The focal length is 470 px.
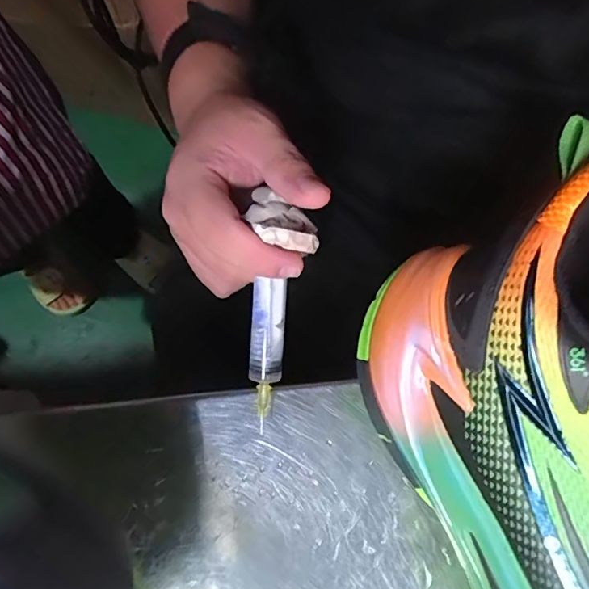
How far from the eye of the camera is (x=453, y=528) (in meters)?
0.189

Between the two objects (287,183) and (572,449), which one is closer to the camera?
(572,449)

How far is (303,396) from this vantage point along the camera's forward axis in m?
0.262

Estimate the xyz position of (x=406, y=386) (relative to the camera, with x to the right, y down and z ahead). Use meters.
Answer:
(0.046, 0.038, 0.193)

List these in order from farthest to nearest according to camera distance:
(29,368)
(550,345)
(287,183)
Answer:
1. (29,368)
2. (287,183)
3. (550,345)

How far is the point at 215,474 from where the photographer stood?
0.253 metres

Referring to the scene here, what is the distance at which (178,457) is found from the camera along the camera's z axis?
25.5 cm

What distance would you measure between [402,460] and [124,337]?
3.075 ft

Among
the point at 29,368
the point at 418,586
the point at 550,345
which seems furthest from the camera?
the point at 29,368

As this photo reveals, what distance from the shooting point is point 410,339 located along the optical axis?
0.190 metres

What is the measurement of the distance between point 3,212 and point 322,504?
53.6 cm

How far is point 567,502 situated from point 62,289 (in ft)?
3.440

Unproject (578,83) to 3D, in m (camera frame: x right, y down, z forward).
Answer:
(0.158, -0.117, 0.258)

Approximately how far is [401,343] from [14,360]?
1.054 m

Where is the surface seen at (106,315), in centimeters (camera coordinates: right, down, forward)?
(-42.1, 4.7, 104.7)

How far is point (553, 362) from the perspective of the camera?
0.158 meters

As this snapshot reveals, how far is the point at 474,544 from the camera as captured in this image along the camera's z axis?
0.183 metres

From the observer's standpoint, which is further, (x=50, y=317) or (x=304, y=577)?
(x=50, y=317)

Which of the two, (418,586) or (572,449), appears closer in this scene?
(572,449)

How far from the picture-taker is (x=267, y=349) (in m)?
0.231

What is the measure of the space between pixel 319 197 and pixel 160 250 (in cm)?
89.9

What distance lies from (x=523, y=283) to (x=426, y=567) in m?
0.167

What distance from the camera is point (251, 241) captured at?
208 mm
